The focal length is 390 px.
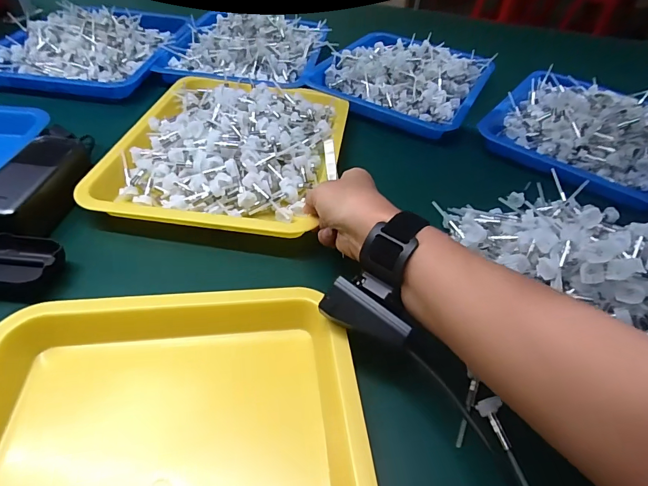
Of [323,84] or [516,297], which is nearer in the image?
[516,297]

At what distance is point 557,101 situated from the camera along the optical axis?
0.577 meters

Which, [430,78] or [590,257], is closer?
[590,257]

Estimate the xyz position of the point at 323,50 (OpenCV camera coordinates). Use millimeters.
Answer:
(0, -349, 713)

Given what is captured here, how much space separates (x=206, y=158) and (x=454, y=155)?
15.29 inches

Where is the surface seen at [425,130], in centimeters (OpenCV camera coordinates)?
(15.3, -17.0, 59.5)

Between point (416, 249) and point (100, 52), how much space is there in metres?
0.630

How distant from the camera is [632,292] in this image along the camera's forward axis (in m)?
0.319

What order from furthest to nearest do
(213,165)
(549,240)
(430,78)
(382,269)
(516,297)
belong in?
1. (430,78)
2. (213,165)
3. (549,240)
4. (382,269)
5. (516,297)

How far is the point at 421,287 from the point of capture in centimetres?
26.6

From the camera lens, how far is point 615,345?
0.626 feet

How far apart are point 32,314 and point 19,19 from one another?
2.114ft

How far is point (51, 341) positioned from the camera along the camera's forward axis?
0.990ft

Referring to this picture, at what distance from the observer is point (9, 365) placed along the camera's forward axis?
277mm

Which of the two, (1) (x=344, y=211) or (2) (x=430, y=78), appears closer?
(1) (x=344, y=211)

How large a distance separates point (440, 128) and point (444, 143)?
0.167 ft

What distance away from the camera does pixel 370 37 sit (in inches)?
30.96

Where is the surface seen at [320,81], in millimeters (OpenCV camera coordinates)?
(-6, -272, 666)

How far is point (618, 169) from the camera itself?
1.722ft

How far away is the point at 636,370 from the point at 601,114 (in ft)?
1.667

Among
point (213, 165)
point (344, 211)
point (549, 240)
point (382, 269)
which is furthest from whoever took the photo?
point (213, 165)

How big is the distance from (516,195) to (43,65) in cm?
70.7

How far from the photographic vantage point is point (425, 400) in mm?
306
